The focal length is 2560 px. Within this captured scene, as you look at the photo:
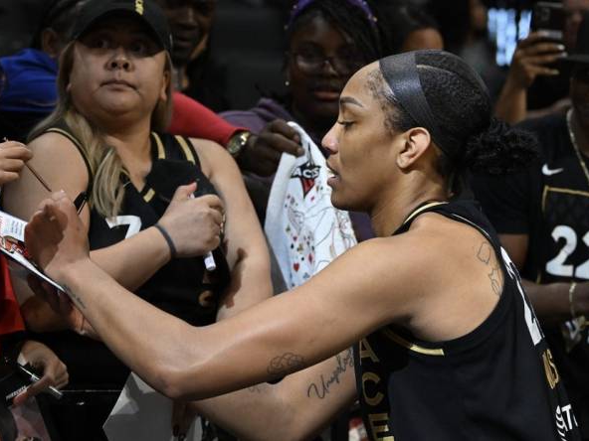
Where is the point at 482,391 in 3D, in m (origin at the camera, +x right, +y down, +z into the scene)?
(0.42, 0.38, 5.72)

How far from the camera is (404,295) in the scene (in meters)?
5.64

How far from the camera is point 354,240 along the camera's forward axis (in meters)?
8.10

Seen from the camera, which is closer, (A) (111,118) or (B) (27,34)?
(A) (111,118)

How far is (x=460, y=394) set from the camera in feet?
18.8

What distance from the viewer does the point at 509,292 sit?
19.4ft

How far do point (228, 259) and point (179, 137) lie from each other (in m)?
0.59

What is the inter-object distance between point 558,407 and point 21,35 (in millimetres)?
7334

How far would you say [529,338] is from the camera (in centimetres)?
595

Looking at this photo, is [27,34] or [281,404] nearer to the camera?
[281,404]

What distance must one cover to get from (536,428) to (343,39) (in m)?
3.48

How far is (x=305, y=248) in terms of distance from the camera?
809 cm

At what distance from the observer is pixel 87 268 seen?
18.9 ft

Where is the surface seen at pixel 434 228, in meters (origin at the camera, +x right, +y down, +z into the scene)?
(0.32, 0.02, 5.84)

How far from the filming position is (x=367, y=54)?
911 centimetres

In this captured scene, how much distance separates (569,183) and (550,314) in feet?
1.97

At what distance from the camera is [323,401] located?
21.8 feet

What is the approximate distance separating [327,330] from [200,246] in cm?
132

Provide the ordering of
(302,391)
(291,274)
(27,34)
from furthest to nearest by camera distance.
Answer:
(27,34) → (291,274) → (302,391)

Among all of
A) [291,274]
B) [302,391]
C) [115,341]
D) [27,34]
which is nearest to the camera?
[115,341]

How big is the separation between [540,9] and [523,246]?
1.56m

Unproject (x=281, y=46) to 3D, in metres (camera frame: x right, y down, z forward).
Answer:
(-0.08, -1.00, 14.60)
